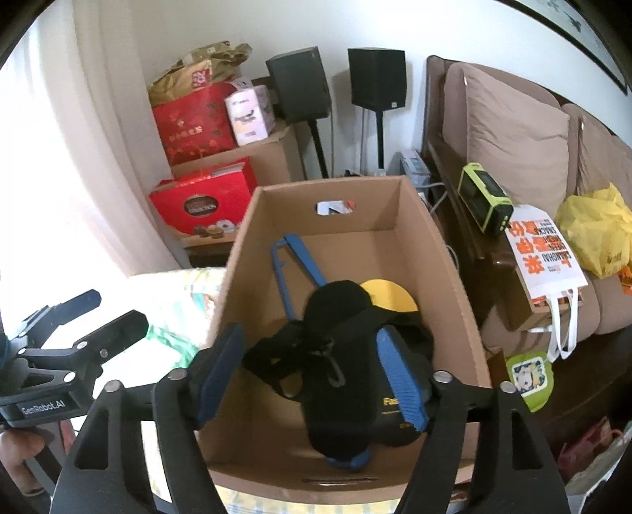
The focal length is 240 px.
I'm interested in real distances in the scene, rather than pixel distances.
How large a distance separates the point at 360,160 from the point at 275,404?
0.990 metres

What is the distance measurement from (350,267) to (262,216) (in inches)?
6.16

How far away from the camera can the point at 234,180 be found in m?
0.583

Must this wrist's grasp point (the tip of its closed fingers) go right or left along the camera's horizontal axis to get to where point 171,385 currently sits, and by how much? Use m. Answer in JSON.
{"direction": "left", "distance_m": 0.046}

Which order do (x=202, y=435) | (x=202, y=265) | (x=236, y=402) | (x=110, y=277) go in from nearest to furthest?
(x=202, y=435) < (x=236, y=402) < (x=110, y=277) < (x=202, y=265)

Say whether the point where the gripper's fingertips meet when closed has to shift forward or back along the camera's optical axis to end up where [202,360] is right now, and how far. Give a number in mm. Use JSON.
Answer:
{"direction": "back", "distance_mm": 50}

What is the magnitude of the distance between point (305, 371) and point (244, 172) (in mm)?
503

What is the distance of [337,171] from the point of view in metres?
1.029

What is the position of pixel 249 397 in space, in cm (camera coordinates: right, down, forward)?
(-7.2, 16.0, 25.0)

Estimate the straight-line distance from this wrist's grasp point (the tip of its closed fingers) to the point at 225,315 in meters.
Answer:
0.129

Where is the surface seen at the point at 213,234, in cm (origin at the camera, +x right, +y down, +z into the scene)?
(-30.6, -8.8, 72.5)

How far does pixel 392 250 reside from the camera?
1.272ft

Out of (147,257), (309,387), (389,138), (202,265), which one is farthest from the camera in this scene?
(389,138)

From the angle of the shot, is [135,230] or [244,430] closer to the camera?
[244,430]

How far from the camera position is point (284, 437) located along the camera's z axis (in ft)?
0.732

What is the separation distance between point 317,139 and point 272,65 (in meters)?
0.313

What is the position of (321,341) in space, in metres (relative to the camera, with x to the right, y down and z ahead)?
(0.013, 0.091, 0.271)

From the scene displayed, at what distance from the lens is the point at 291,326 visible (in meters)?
0.260

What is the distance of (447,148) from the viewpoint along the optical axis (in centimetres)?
70.5

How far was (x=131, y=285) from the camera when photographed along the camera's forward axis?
1.448 ft

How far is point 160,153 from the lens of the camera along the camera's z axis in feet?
1.938

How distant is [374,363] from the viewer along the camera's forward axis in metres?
0.243

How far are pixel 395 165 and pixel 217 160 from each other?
0.762 meters

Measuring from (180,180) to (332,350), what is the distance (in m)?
0.632

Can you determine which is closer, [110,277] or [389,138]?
[110,277]

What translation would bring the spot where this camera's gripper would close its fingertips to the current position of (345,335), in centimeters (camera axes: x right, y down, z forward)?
(3.9, 4.6, 13.8)

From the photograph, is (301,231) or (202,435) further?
(301,231)
